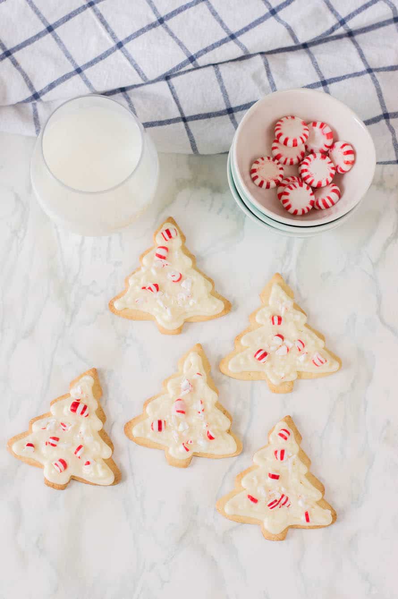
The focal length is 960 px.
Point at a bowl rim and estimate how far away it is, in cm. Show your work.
Pixel: (266, 210)
Edges: (234, 135), (370, 183)
Apparent size = √((370 − 234)² + (183 − 135)²) = 144 px
True size ≈ 10.5 cm
Depth = focal length × true size ÷ apparent size = 960 × 10.5 ÷ 144 = 70.0 cm
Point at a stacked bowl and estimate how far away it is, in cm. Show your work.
Pixel: (261, 144)
Edges: (245, 212), (351, 110)
Apparent size = √((351 − 245)² + (212 − 110)²) = 147 px
True size ≈ 10.9 cm
Depth = focal length × true size ÷ apparent size = 960 × 10.9 ÷ 147 = 71.2 cm
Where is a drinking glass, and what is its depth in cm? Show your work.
Pixel: (94, 166)
Edges: (88, 95), (99, 234)
Apparent size = √((99 − 88)² + (234 − 95)²) = 139 px
True size ≈ 10.0 cm
Depth = focal length × true size ÷ apparent size = 960 × 10.0 ÷ 139 = 69.1 cm
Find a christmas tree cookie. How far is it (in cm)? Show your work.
Pixel: (279, 489)
Edges: (270, 539), (290, 417)
Apparent size = √((290 − 270)² + (539 − 417)²) = 124 px
True size ≈ 9.3 cm
Depth = focal length × true size ÷ apparent size = 960 × 9.3 ÷ 124 = 72.0 cm
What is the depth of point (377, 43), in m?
0.73
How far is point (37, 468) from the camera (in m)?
0.72
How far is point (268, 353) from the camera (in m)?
0.73
